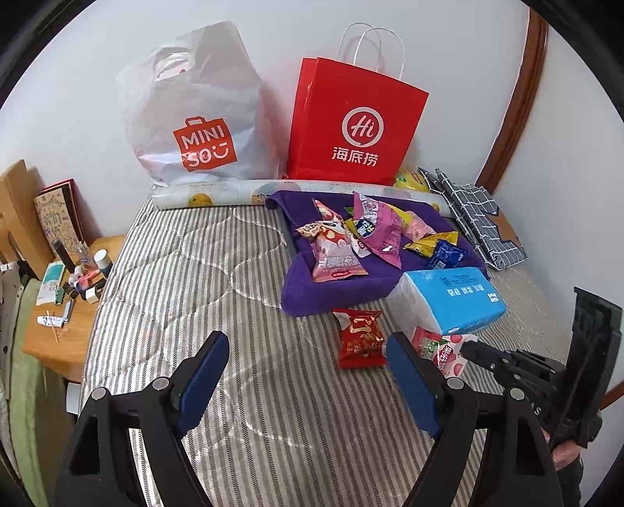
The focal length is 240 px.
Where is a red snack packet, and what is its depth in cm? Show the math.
Pixel: (360, 337)
Endpoints: (340, 340), (384, 335)
Size in the image = √((384 − 340)² + (340 − 335)²) = 44 px
Physical size ≈ 4.5 cm
Depth = focal length × physical size ÷ size in the image = 240 × 4.5 ÷ 44 = 24.5 cm
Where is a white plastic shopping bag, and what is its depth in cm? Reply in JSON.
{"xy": [194, 113], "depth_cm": 26.5}
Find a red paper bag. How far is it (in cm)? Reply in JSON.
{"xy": [357, 124], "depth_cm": 38.0}
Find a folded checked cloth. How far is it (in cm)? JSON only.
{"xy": [475, 218], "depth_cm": 43.7}
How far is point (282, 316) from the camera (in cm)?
25.6
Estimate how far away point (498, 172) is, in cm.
58.0
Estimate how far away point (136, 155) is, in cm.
29.6
